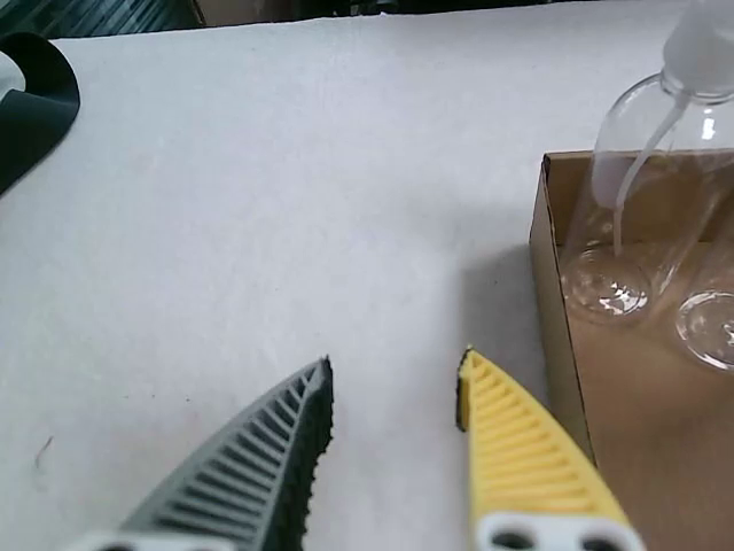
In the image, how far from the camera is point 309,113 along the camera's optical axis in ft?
1.174

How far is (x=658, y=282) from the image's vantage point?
209mm

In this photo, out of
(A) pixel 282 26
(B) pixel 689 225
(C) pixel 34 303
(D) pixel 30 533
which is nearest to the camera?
(B) pixel 689 225

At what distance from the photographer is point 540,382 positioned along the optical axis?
0.217m

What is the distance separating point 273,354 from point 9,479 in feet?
0.391

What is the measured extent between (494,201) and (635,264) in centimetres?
10.1

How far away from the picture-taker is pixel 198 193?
1.040 feet

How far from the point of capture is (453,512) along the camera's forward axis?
0.189 meters

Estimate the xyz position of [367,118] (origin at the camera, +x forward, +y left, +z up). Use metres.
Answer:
(0.348, 0.000, 0.106)

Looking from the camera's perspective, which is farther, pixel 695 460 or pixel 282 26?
pixel 282 26

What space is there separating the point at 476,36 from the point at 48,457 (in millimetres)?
386

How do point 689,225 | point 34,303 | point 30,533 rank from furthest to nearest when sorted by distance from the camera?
point 34,303
point 30,533
point 689,225

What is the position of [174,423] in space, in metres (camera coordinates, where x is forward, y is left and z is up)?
(0.224, 0.083, -0.063)

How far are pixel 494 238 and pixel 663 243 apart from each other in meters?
0.099

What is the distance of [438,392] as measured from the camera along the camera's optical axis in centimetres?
22.1

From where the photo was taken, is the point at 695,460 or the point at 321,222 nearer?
the point at 695,460

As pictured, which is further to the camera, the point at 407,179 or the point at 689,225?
the point at 407,179

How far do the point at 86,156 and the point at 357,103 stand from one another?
18.7 centimetres

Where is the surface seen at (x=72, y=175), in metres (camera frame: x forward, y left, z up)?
(0.341, 0.194, 0.067)

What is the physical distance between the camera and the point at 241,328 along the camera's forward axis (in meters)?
0.250

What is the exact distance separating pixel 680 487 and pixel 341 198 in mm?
210

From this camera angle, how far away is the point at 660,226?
0.570 ft

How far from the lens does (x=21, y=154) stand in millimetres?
349
